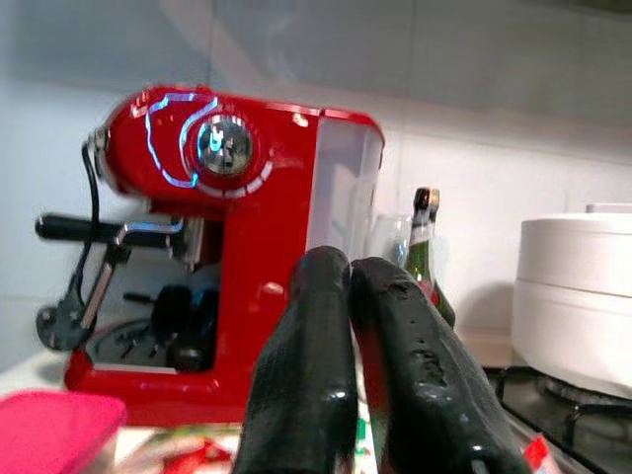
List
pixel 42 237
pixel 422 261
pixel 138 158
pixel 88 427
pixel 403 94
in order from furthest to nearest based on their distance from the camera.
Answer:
pixel 403 94
pixel 422 261
pixel 42 237
pixel 138 158
pixel 88 427

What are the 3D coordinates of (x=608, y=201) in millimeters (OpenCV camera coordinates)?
(490, -51, 668)

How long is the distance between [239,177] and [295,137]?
0.06m

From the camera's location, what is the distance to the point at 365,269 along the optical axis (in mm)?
88

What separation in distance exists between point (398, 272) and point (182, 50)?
1.866ft

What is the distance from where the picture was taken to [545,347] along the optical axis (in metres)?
0.41

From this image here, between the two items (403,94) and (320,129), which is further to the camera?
(403,94)

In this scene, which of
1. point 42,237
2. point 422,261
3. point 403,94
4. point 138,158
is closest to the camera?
point 138,158

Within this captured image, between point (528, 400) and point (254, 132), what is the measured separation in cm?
40.1

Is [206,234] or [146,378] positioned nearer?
[146,378]

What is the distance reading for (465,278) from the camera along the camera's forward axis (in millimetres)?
585

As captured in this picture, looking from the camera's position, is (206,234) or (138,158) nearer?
(138,158)

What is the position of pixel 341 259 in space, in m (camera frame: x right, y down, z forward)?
(0.006, 0.006, 0.095)

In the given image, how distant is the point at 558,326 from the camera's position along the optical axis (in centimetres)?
40.1

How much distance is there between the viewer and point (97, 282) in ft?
1.10

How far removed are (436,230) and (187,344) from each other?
1.270 ft

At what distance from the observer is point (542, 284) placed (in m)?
0.43

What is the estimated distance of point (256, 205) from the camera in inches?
13.21

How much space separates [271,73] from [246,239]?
1.076ft

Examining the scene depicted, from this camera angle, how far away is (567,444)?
0.34 meters

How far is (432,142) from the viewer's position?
0.60m

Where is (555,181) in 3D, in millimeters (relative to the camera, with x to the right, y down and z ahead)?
(389, -83, 649)

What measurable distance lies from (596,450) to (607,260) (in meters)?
0.17
